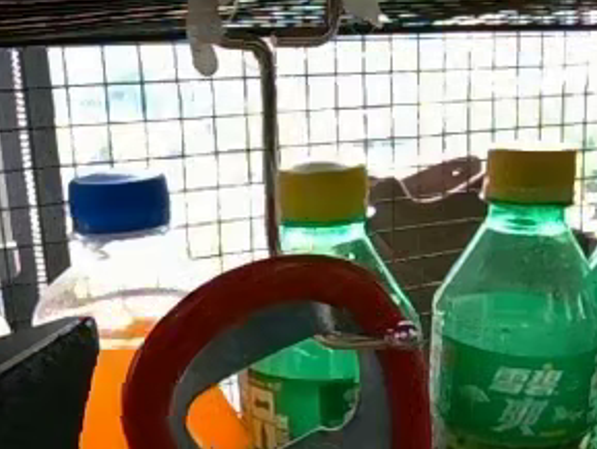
the point at (370, 253) z distance from camera - 26.7 cm.
larger camera distance the point at (110, 288) or the point at (145, 369) - The point at (110, 288).
sensor-to-point at (77, 272) distance - 24.2 cm.
the point at (48, 141) vs the point at (453, 284) farther - The point at (48, 141).
